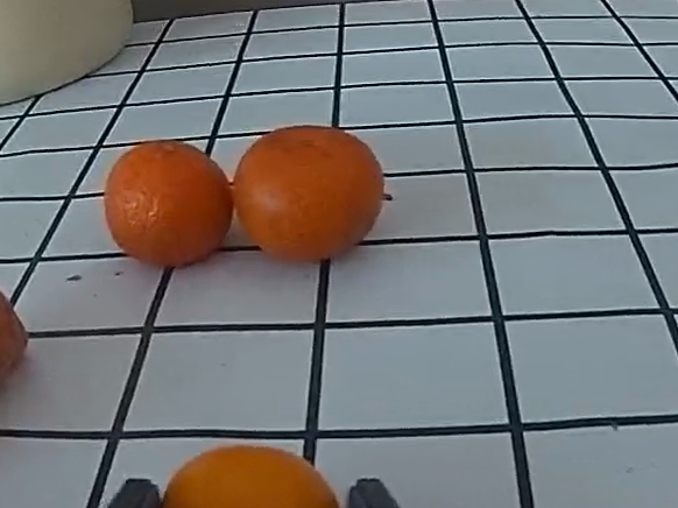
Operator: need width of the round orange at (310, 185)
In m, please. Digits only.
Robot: 0.04
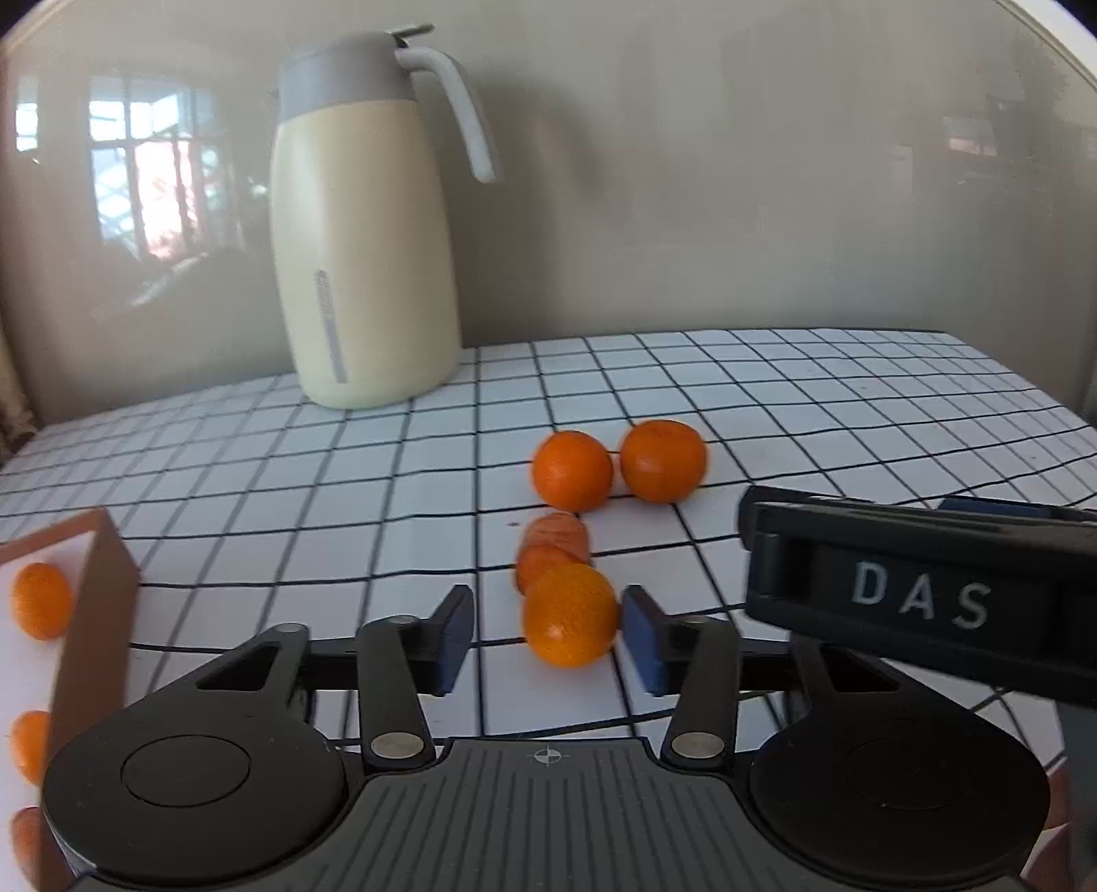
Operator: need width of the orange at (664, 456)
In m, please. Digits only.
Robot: 0.04
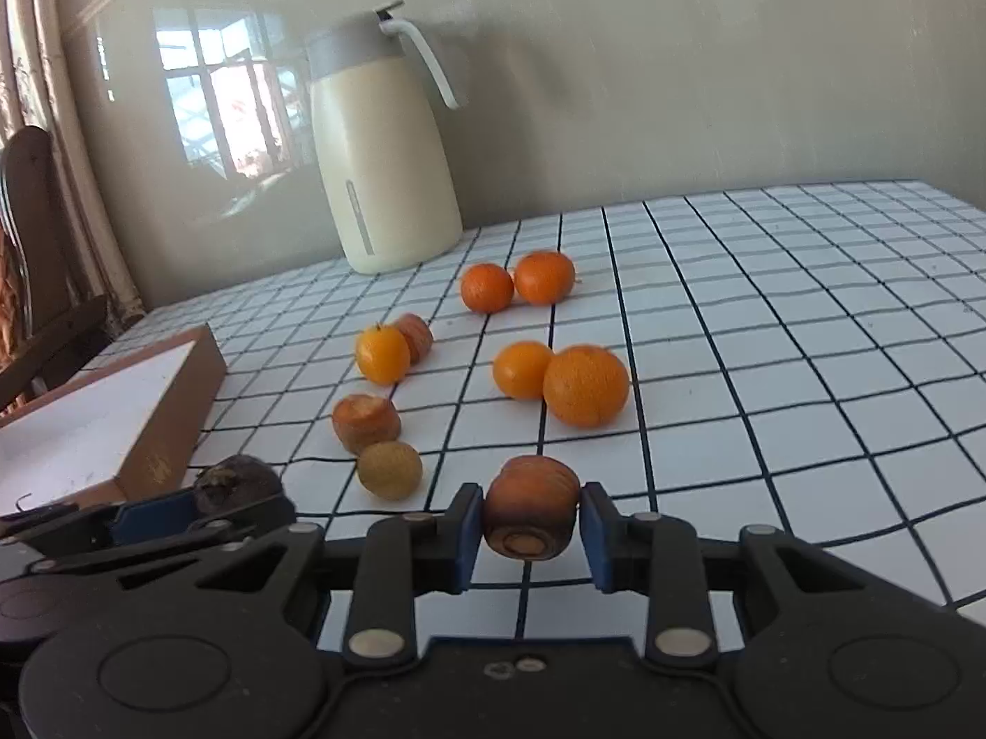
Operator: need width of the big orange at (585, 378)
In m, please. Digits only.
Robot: 0.04
